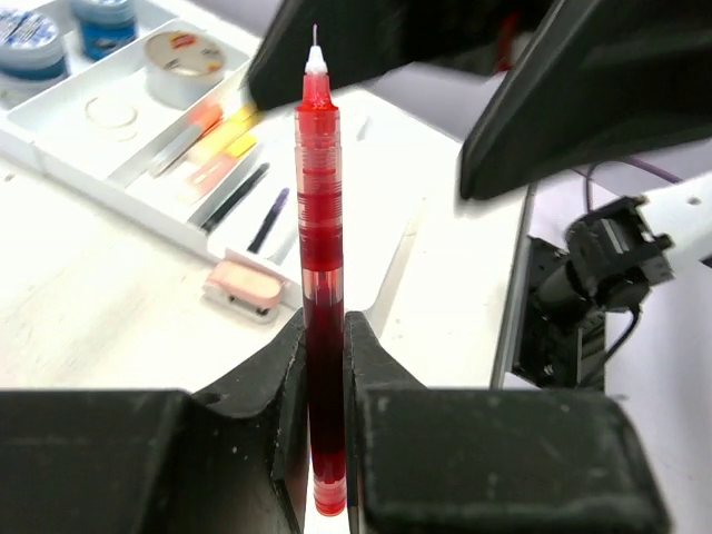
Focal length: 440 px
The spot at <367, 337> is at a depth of eleven centimetres.
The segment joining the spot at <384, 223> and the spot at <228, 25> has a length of thirty-nine centimetres.
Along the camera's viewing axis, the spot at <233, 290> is thirty-six centimetres out.
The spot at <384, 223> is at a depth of forty-nine centimetres.
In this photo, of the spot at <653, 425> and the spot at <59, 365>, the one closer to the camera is the spot at <59, 365>.
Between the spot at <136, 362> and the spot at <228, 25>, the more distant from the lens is the spot at <228, 25>.
